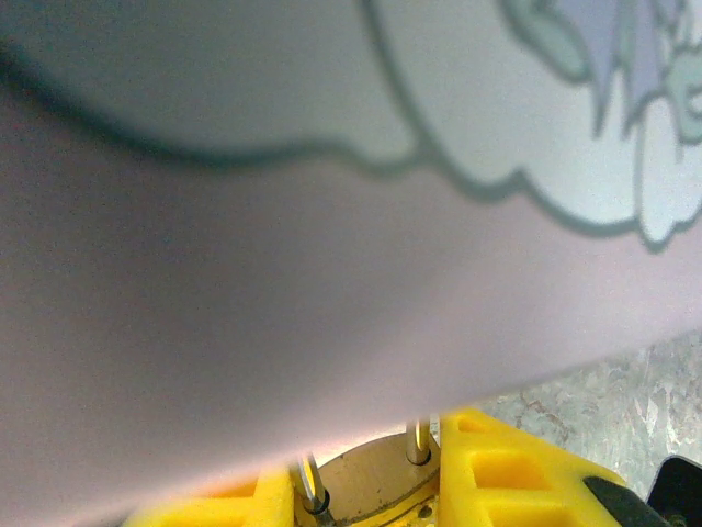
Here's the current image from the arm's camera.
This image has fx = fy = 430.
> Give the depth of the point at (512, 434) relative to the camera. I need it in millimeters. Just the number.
72
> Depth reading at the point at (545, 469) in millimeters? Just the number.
62
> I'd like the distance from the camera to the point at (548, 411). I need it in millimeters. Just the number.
201
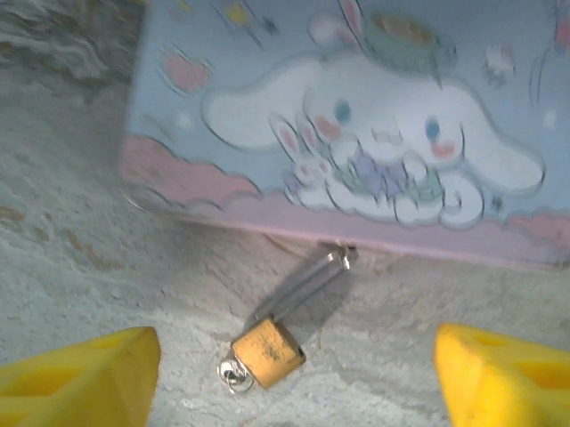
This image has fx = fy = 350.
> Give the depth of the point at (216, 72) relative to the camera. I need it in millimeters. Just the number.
124
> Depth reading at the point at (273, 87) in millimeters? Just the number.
127
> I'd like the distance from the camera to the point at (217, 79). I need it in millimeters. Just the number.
124
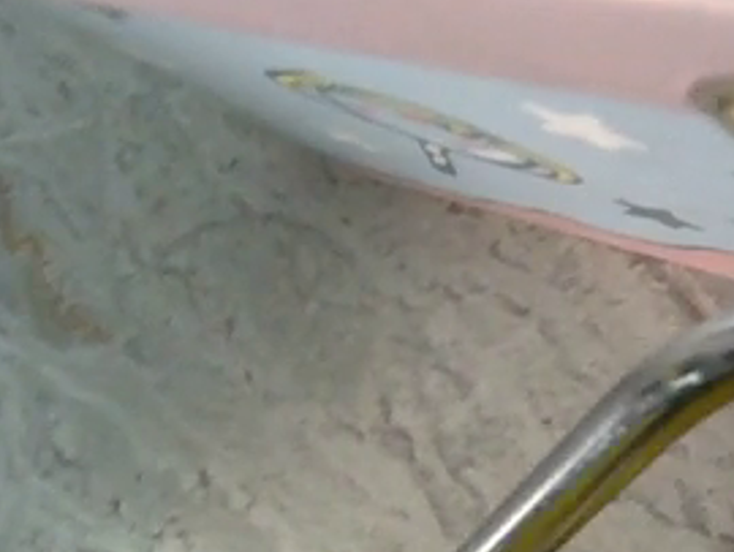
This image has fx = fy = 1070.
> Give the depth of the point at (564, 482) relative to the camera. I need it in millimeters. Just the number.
64
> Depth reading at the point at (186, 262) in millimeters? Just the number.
136
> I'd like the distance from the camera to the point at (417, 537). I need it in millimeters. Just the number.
111
